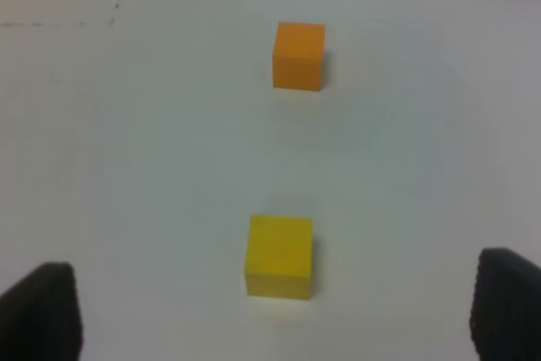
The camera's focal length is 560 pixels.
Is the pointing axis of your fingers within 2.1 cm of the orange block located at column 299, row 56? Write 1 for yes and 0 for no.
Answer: 0
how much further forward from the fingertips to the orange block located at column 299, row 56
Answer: about 26.4 cm
